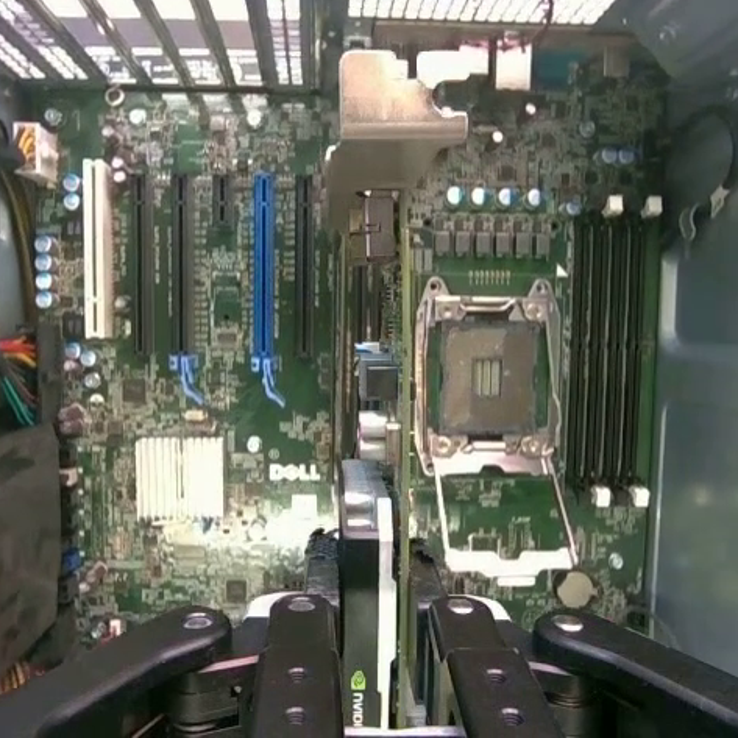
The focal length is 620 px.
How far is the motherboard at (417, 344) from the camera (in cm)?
31.9
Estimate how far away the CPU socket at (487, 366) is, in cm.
31.7
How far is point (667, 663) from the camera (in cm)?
8.7
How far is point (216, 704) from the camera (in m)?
0.09
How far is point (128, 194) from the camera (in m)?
0.31
